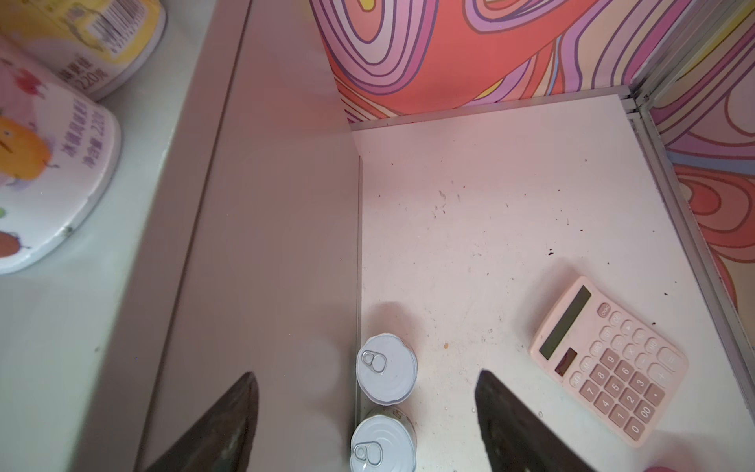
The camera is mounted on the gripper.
* **the calculator lateral side relative to the gripper:** right
* **lateral move to align with the can at 386,359:** right: 3 centimetres
* **forward distance from the fingertips along the approach axis to the can at 386,359:** 17 centimetres
